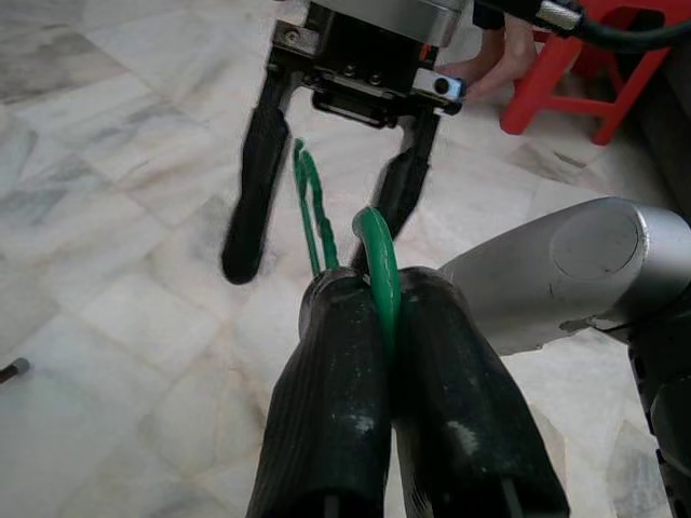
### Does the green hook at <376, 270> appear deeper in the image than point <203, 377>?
No.

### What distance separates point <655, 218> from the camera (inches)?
Approx. 10.3 inches.

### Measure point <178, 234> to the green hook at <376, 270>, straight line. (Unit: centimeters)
Approx. 99.3 centimeters.

